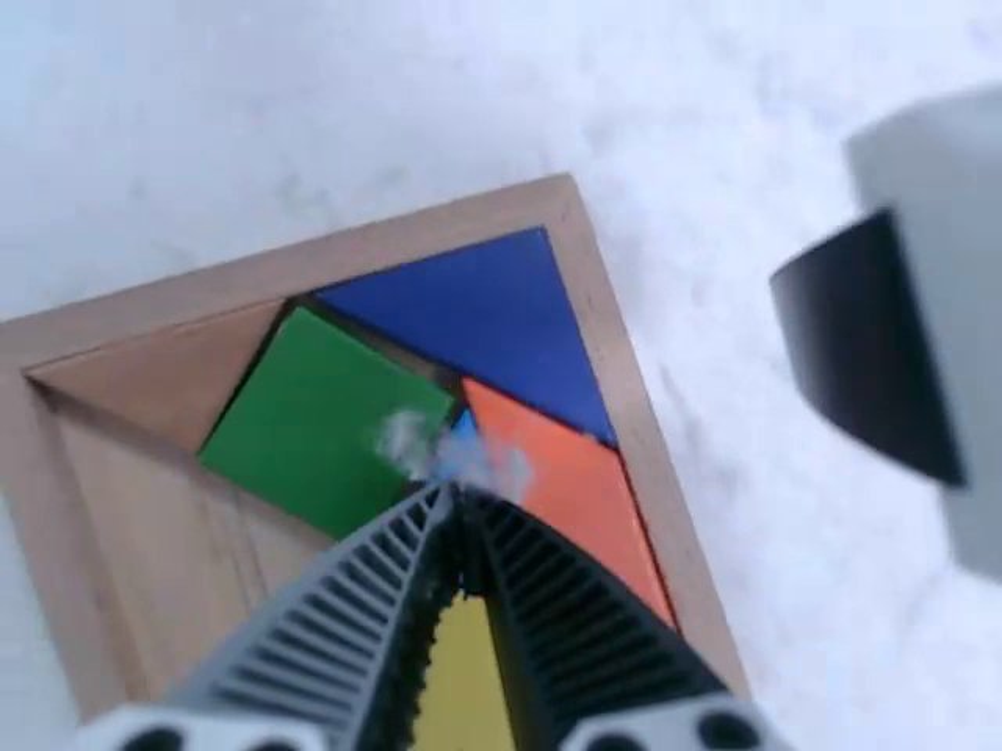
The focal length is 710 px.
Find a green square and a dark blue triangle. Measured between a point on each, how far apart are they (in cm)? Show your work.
Green square: at (298, 434), depth: about 12.5 cm
Dark blue triangle: at (481, 309), depth: about 12.9 cm
Difference in the image plane: about 3.9 cm
Depth difference = 12.9 - 12.5 = 0.4 cm
Distance = sqrt(difference in the image plane^2 + depth difference^2) = sqrt(3.9^2 + 0.4^2) = 3.9 cm
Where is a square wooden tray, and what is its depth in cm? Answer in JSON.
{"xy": [151, 556], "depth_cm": 12.7}
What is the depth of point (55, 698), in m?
0.127
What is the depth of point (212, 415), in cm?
12.6
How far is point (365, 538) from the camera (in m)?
0.103
